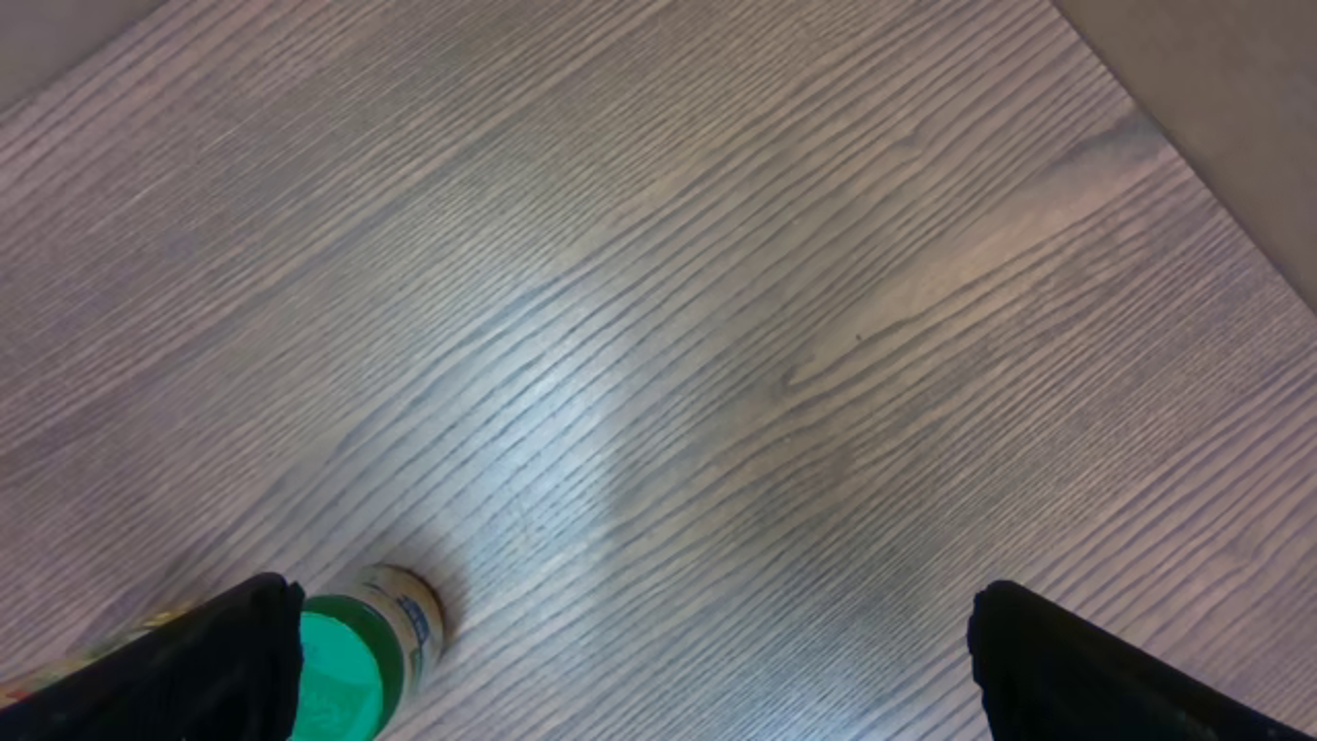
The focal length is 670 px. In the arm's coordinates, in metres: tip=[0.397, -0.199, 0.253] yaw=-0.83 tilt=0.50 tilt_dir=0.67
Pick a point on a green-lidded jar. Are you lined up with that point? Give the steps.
Green-lidded jar: pixel (373, 624)
Spot straight below the gripper: (635, 468)
Gap right in the image ≈ -0.108 m
Gap up in the image ≈ -0.059 m
Image right, in the arm's axes = (cos(yaw), sin(yaw)) = (cos(-0.83), sin(-0.83)) = (0.675, -0.738)
Image up, in the arm's axes = (-sin(yaw), cos(yaw)) = (0.738, 0.675)
Move = gap right · image right + gap up · image up = -0.108 · (0.675, -0.738) + (-0.059) · (0.738, 0.675) = (-0.116, 0.040) m
New position = tip + move = (0.397, -0.199) + (-0.116, 0.040) = (0.281, -0.159) m
Length of the move = √((-0.116)² + 0.040²) = 0.123 m
Lined up (within 0.02 m)? 0.123 ≥ 0.02, so no
